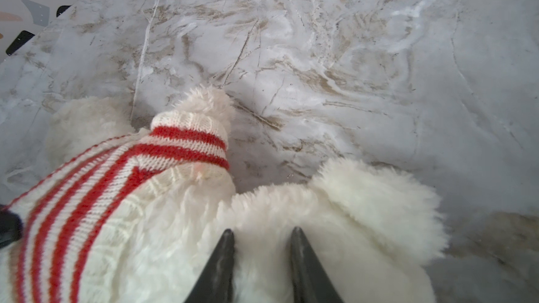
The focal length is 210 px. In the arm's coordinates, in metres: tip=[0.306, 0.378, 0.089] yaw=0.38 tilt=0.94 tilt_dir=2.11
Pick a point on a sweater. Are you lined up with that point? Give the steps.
Sweater: at (80, 211)
Going straight down, the gripper lands at: (260, 239)
Gap right in the picture ≈ -0.094 m
Gap up in the picture ≈ 0.012 m
Picture right, in the arm's axes = (cos(yaw), sin(yaw)) = (cos(0.38), sin(0.38)) = (0.929, 0.371)
Picture up, in the arm's axes = (-sin(yaw), cos(yaw)) = (-0.371, 0.929)
Move = gap right · picture right + gap up · picture up = -0.094 · (0.929, 0.371) + 0.012 · (-0.371, 0.929) = (-0.092, -0.024) m
Target = tip + move = (0.306, 0.378) + (-0.092, -0.024) = (0.214, 0.354) m
Distance to move = √((-0.092)² + (-0.024)²) = 0.095 m
Lined up (within 0.02 m)? 0.095 ≥ 0.02, so no
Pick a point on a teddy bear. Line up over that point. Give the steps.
Teddy bear: at (126, 217)
Going straight down, the gripper lands at: (260, 239)
Gap right in the picture ≈ -0.064 m
Gap up in the picture ≈ 0.009 m
Picture right, in the arm's axes = (cos(yaw), sin(yaw)) = (cos(0.38), sin(0.38)) = (0.929, 0.371)
Picture up, in the arm's axes = (-sin(yaw), cos(yaw)) = (-0.371, 0.929)
Move = gap right · picture right + gap up · picture up = -0.064 · (0.929, 0.371) + 0.009 · (-0.371, 0.929) = (-0.063, -0.015) m
Target = tip + move = (0.306, 0.378) + (-0.063, -0.015) = (0.243, 0.363) m
Distance to move = √((-0.063)² + (-0.015)²) = 0.065 m
Lined up before the move (within 0.02 m)? 0.065 ≥ 0.02, so no
